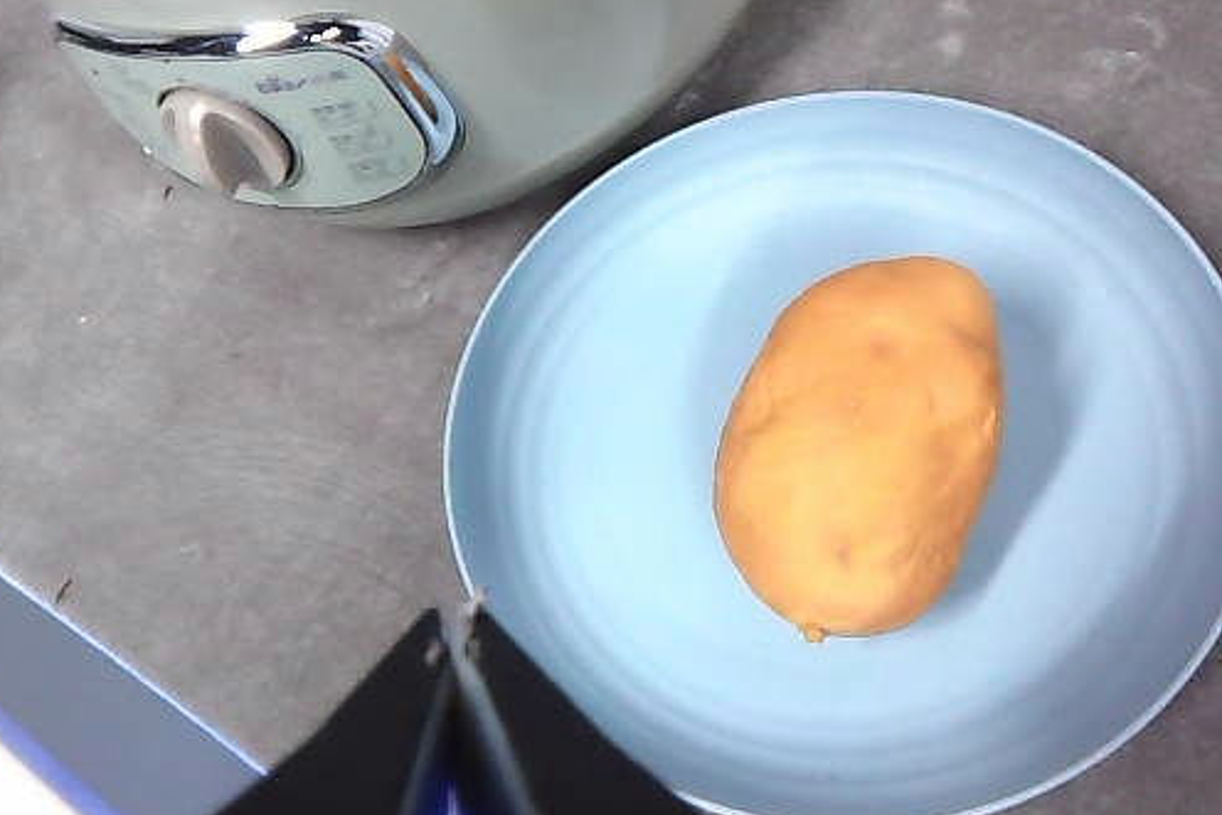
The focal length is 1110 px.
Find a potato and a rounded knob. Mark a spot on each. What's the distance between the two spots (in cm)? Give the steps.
Potato: at (861, 439), depth ≈ 24.6 cm
Rounded knob: at (230, 148), depth ≈ 31.2 cm
Offset in the image plane ≈ 17.3 cm
Depth offset = 31.2 − 24.6 = 6.6 cm
Total distance = √(offset in the image plane² + depth offset²) = √(17.3² + 6.6²) = 18.5 cm
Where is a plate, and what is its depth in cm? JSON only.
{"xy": [614, 345], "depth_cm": 33.7}
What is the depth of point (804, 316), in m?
0.267
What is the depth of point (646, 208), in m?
0.339
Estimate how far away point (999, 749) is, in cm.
26.1
